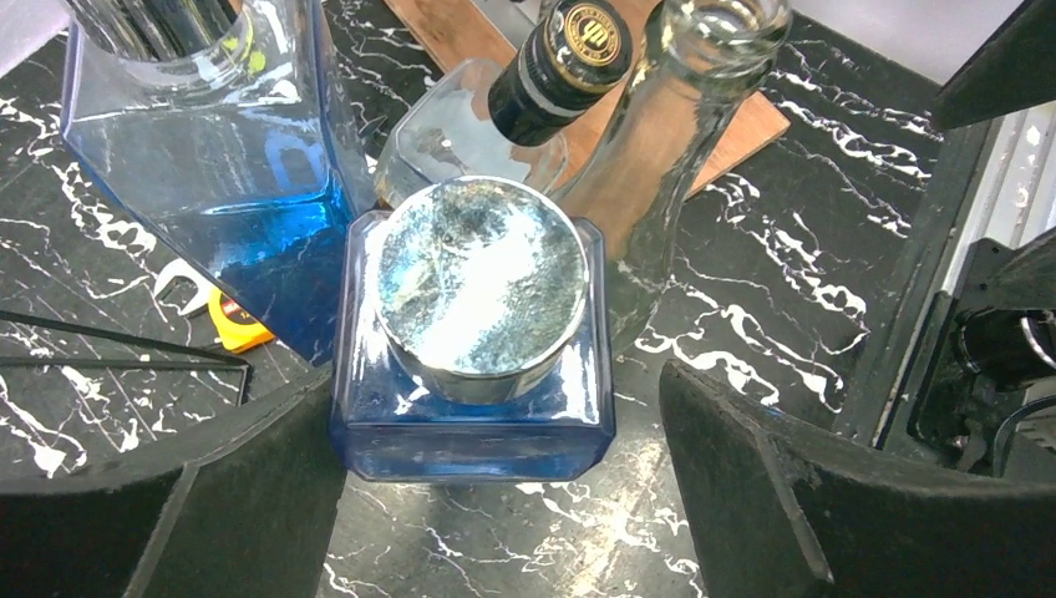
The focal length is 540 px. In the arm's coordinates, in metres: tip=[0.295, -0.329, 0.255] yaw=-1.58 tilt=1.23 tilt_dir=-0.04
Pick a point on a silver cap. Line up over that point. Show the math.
Silver cap: pixel (482, 277)
Going straight down, the gripper lands at: (509, 368)
Gap right in the picture ≈ -0.010 m
Gap up in the picture ≈ -0.004 m
Picture right, in the arm's axes = (cos(yaw), sin(yaw)) = (cos(-1.58), sin(-1.58)) = (-0.009, -1.000)
Picture up, in the arm's axes = (-sin(yaw), cos(yaw)) = (1.000, -0.009)
Move = gap right × picture right + gap up × picture up = -0.010 × (-0.009, -1.000) + (-0.004) × (1.000, -0.009) = (-0.004, 0.010) m
New position = tip + move = (0.295, -0.329) + (-0.004, 0.010) = (0.291, -0.319) m
Distance to move = √((-0.004)² + 0.010²) = 0.011 m
Lined up to begin with (within 0.02 m)? 0.011 < 0.02, so yes
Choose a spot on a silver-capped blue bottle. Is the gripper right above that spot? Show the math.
Silver-capped blue bottle: pixel (475, 361)
Going straight down, the gripper lands at: (509, 368)
Gap right in the picture ≈ -0.011 m
Gap up in the picture ≈ -0.016 m
Picture right, in the arm's axes = (cos(yaw), sin(yaw)) = (cos(-1.58), sin(-1.58)) = (-0.009, -1.000)
Picture up, in the arm's axes = (-sin(yaw), cos(yaw)) = (1.000, -0.009)
Move = gap right × picture right + gap up × picture up = -0.011 × (-0.009, -1.000) + (-0.016) × (1.000, -0.009) = (-0.016, 0.011) m
New position = tip + move = (0.295, -0.329) + (-0.016, 0.011) = (0.279, -0.318) m
Distance to move = √((-0.016)² + 0.011²) = 0.019 m
Lined up (within 0.02 m)? 0.019 < 0.02, so yes
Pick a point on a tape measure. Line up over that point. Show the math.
Tape measure: pixel (243, 333)
Going straight down, the gripper lands at: (509, 368)
Gap right in the picture ≈ -0.163 m
Gap up in the picture ≈ 0.072 m
Picture right, in the arm's axes = (cos(yaw), sin(yaw)) = (cos(-1.58), sin(-1.58)) = (-0.009, -1.000)
Picture up, in the arm's axes = (-sin(yaw), cos(yaw)) = (1.000, -0.009)
Move = gap right × picture right + gap up × picture up = -0.163 × (-0.009, -1.000) + 0.072 × (1.000, -0.009) = (0.073, 0.162) m
New position = tip + move = (0.295, -0.329) + (0.073, 0.162) = (0.368, -0.167) m
Distance to move = √(0.073² + 0.162²) = 0.178 m
Lined up to begin with (within 0.02 m)? 0.178 ≥ 0.02, so no
